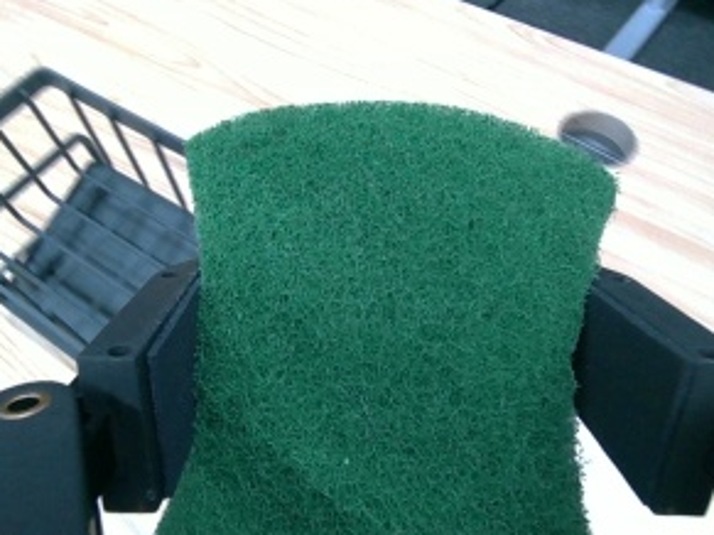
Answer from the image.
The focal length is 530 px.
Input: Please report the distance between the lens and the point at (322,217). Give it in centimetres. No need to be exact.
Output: About 8 cm.
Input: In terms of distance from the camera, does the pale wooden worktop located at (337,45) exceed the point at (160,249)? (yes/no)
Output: Yes.
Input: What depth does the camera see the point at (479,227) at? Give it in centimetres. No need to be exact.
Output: About 8 cm.
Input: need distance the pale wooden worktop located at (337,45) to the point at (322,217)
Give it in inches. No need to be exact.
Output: About 14 in.
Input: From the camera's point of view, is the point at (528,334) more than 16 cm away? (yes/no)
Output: No.
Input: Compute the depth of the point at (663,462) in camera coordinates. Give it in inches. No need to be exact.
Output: About 3 in.
